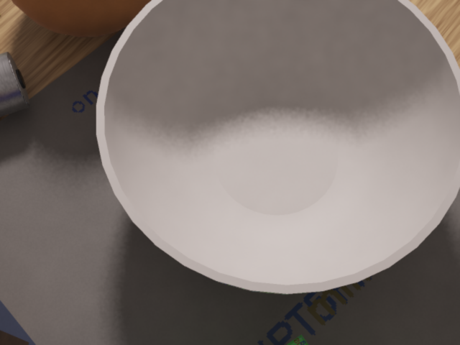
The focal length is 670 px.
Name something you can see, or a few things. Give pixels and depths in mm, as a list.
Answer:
- bowl (282, 136): 298 mm

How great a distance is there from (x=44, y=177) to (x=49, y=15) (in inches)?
2.77

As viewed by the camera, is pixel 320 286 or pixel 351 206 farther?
pixel 351 206

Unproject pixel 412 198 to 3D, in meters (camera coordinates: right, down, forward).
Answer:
(0.072, 0.010, 0.263)

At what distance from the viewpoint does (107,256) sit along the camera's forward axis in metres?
0.28

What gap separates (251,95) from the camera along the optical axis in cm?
30.5

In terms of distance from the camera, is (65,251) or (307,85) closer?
(65,251)

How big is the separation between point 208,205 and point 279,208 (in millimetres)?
31

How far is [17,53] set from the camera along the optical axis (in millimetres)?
319

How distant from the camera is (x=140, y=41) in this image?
10.65 inches

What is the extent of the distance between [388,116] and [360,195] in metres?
0.04

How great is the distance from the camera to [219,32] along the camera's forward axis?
0.29 meters

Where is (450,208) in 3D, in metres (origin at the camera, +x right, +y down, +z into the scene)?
(0.096, 0.016, 0.290)

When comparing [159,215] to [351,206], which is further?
[351,206]

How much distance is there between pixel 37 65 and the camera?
0.32m

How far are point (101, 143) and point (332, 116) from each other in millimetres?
109

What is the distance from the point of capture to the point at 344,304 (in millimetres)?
275

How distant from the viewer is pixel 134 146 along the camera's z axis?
0.890 ft
